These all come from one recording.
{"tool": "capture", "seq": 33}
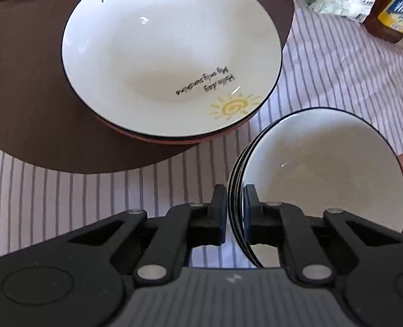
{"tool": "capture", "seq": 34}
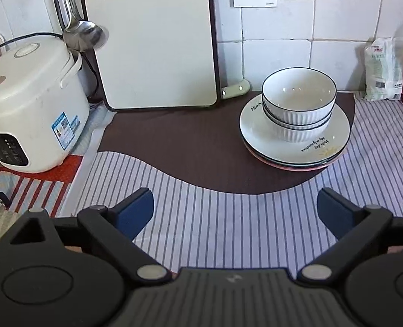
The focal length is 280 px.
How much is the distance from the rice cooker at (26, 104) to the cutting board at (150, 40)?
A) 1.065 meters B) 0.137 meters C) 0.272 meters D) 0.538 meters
C
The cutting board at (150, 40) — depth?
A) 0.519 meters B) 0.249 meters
A
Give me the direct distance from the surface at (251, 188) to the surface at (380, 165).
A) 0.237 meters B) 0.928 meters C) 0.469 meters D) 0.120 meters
A
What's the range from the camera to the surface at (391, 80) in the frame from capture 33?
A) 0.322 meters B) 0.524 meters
A
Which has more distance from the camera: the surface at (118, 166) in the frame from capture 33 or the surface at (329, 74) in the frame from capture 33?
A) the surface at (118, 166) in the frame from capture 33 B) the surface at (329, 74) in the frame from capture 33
B
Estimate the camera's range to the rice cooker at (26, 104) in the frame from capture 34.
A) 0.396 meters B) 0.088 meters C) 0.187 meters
A
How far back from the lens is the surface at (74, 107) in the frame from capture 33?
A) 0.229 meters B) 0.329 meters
A
